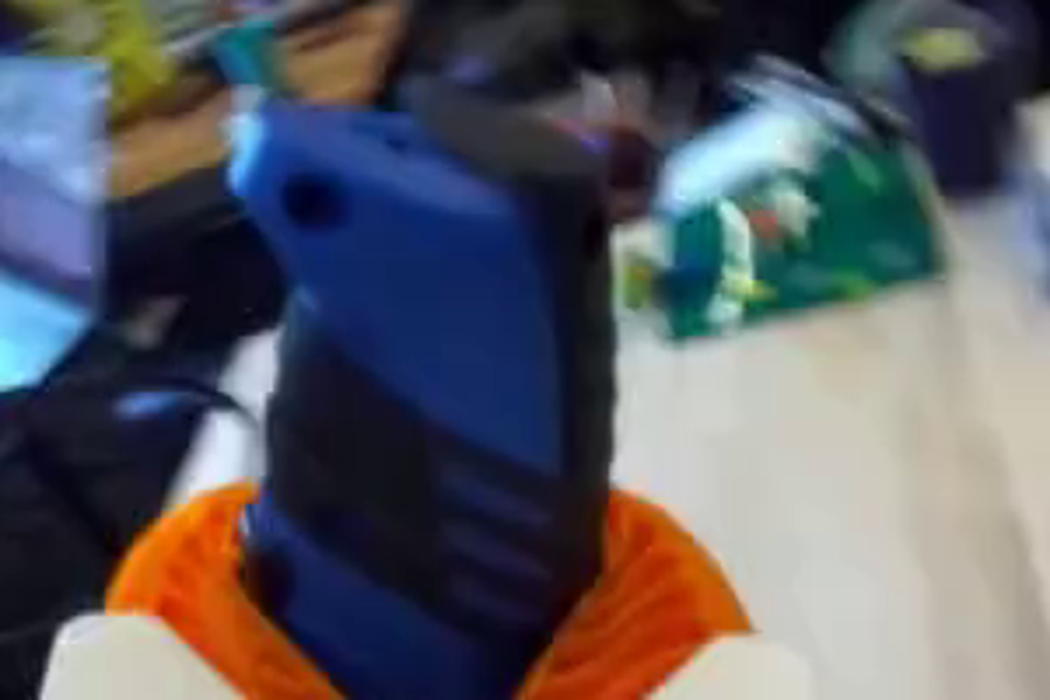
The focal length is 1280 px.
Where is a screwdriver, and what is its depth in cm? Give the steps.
Location: (439, 379)
Edge pixels: (262, 498), (608, 488)
Size in the image = √((608 − 262)² + (498 − 488)²) = 346 px
Real size ≈ 3.9 cm
Distance from the camera = focal length × real size ÷ size in the image = 1280 × 3.9 ÷ 346 = 14.4 cm
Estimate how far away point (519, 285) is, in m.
0.131
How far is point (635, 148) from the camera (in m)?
1.118
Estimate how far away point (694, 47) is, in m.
2.535
